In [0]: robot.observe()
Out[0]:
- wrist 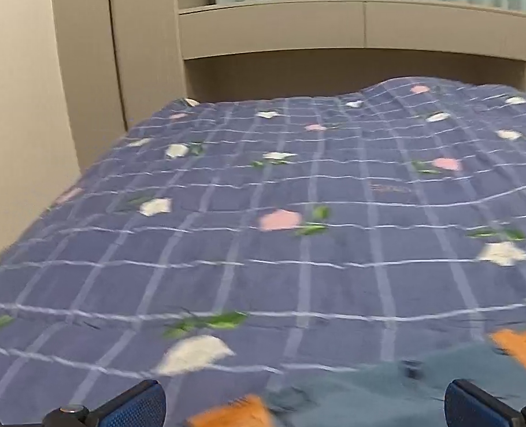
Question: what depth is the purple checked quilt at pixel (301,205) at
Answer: About 19.5in.

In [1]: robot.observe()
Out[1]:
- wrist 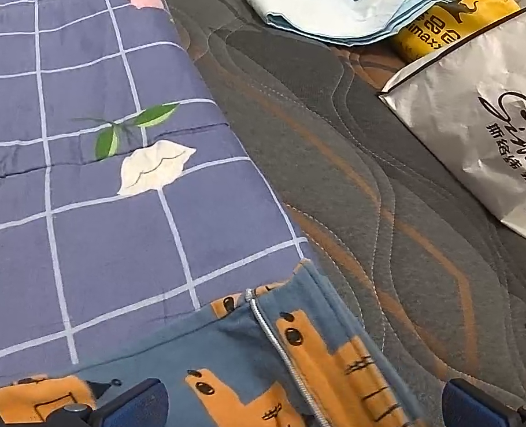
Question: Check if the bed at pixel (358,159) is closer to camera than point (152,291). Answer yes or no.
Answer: No

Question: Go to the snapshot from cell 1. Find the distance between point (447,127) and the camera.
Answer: Point (447,127) sits about 20.9in away.

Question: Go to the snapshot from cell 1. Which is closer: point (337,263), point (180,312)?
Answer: Point (180,312).

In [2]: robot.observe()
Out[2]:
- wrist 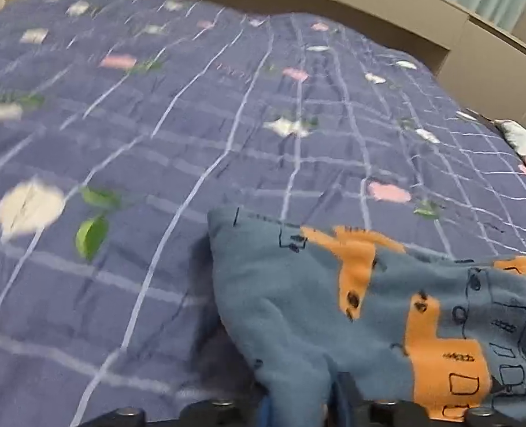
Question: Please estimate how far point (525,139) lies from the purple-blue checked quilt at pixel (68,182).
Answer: ~46.0in

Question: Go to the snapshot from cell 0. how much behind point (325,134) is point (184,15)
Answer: It's 30.3in deeper.

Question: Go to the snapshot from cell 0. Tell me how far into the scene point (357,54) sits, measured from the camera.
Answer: 65.5in.

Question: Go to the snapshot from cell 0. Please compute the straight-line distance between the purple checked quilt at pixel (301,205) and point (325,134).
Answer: Estimated: 13.3in.

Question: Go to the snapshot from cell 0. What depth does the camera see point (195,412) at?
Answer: Point (195,412) sits about 9.3in away.

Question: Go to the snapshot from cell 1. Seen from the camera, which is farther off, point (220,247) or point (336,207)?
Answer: The more distant is point (336,207).

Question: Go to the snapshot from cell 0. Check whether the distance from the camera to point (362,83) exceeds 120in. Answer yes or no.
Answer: No

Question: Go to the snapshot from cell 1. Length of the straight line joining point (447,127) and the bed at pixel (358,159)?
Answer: They're about 6.3in apart.

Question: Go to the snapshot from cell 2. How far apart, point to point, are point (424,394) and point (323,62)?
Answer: 28.7in

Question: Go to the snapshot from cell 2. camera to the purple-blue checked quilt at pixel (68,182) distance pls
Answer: The depth is 10.4in.

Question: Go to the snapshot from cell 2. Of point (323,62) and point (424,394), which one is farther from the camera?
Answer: That would be point (323,62).

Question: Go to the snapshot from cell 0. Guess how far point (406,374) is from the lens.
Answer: I'd estimate 9.8in.

